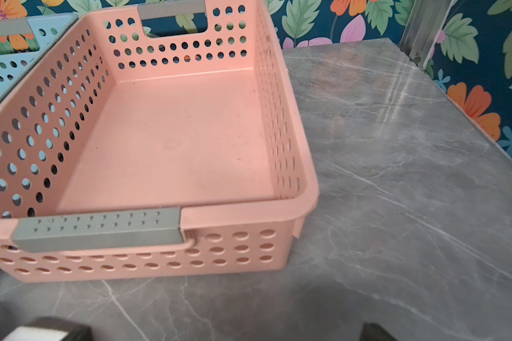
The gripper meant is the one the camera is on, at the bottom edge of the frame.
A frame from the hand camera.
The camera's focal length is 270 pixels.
Looking at this photo, what's the depth of the pink basket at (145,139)? Round it.
=> 0.29 meters
Does the pink basket appear on the left or right relative to the tool tip?
=> Left
